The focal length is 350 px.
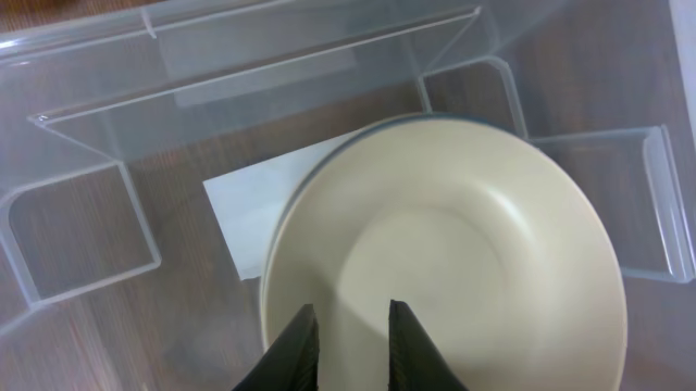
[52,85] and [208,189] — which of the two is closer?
[52,85]

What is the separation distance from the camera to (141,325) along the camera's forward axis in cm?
22.5

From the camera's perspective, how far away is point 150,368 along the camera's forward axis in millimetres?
227

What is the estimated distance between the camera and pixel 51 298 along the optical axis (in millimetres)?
214

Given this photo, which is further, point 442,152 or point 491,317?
point 491,317

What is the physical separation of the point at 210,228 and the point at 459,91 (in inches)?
8.24

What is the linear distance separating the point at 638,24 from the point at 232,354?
342 millimetres

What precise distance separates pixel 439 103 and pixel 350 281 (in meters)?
0.15

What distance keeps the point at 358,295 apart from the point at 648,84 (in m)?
0.22

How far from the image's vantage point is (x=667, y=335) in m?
0.21

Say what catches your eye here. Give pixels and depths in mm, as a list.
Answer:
- cream bowl (457, 261): 241 mm
- white label (245, 201): 237 mm

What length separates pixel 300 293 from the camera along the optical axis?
20.4 centimetres

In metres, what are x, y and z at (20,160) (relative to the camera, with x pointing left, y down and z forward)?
(0.196, -0.021, 0.210)

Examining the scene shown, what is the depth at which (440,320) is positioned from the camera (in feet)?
0.79

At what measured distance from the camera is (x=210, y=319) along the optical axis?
235 millimetres

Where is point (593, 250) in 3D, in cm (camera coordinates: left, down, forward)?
(-14.6, 3.3, 20.6)

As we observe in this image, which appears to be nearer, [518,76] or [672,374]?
[672,374]

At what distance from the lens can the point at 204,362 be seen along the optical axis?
0.23m
